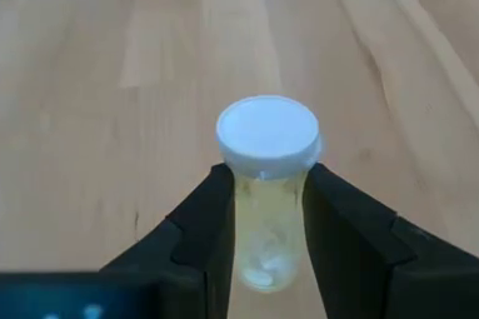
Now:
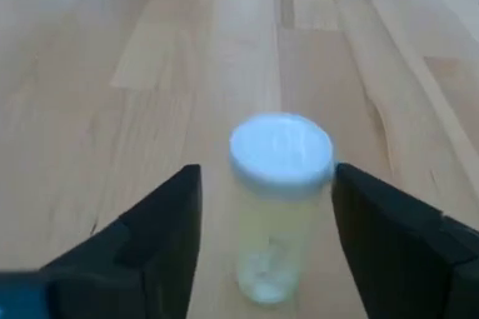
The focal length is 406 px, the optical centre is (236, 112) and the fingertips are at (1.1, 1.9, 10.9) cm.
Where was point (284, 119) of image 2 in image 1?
[271, 102]
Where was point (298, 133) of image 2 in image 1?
[281, 112]
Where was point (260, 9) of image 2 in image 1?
out of view
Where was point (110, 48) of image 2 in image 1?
[113, 49]
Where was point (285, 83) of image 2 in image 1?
[280, 46]
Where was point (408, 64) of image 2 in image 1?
out of view
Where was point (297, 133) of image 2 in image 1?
[280, 112]
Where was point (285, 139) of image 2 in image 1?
[269, 121]
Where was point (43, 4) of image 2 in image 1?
[43, 19]
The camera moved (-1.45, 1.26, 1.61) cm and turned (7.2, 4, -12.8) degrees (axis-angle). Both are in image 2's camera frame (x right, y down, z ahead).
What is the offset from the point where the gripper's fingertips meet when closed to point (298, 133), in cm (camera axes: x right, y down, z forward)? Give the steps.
Same point in image 1: (281, 112)
Lens distortion: small
Corrected for the turn = (281, 112) rotated by (-7.2, -4, 12.8) degrees = (246, 170)
Disparity in x = 246 - 298 = -52 px
Pixels from centre = 246 - 236 = 10 px
Depth = (focal length × move right - pixels from centre × move ahead) / disparity = (406 × (-1.45) - 10 × 1.61) / (-52) = (-588.7 - 16.1) / (-52) = -604.8 / (-52) = 11.6 cm
Right of the camera = (x - centre x) × depth / focal length = (298 - 236) × 11.6 / 406 = 1.8 cm
Down from the camera = (y - centre y) × depth / focal length = (133 - 112) × 11.6 / 406 = 0.6 cm
Offset = (right, down, depth) - fingertips = (1.8, 0.6, 11.6) - (1.1, 1.9, 10.9) = (0.7, -1.3, 0.7) cm
Would closing now pinch that exact spot? maybe
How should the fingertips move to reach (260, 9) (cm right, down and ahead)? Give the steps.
Same point in image 1: out of view, so can't triangulate
Depth by eye ≈ 30.6 cm
Right of the camera = (x - centre x) × depth / focal length = (260 - 236) × 30.6 / 406 = 1.8 cm
Down from the camera = (y - centre y) × depth / focal length = (9 - 112) × 30.6 / 406 = -7.8 cm
Offset = (right, down, depth) - fingertips = (1.8, -7.8, 30.6) - (1.1, 1.9, 10.9) = (0.7, -9.7, 19.7) cm
Would closing now pinch that exact spot? no
